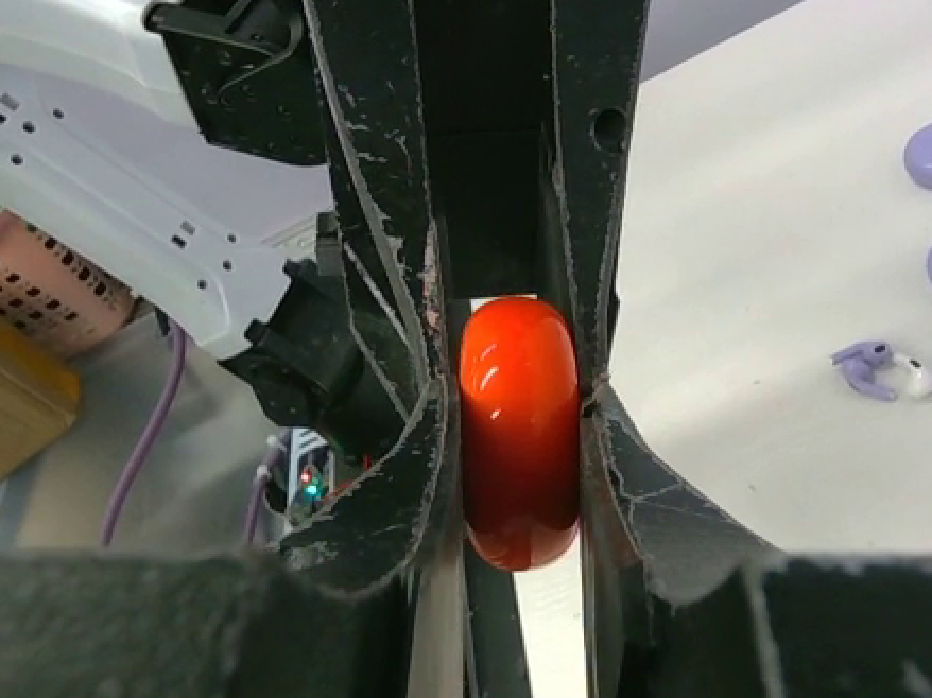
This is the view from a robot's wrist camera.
For the fingers to line up with the lilac earbud near column 869, row 355, the hand should shift 184 mm right.
